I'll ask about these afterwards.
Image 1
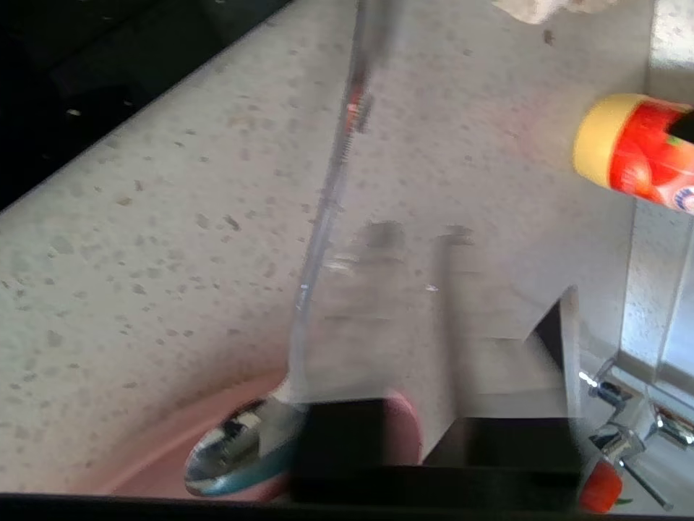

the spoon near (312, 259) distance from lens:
18.5 cm
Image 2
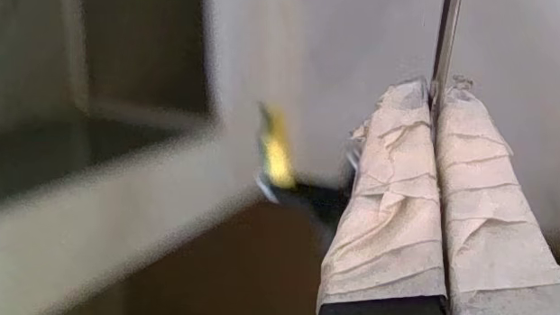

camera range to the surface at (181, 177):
70.6 cm
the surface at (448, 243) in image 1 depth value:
24.4 cm
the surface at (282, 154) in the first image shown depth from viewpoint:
16.4 cm
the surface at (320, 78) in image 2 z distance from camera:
83.7 cm
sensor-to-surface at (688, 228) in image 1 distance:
39.8 cm
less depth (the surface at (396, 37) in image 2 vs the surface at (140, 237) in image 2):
the surface at (140, 237) in image 2
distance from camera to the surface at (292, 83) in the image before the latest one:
16.0 cm
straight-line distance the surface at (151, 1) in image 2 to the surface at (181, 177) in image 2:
24.5 cm
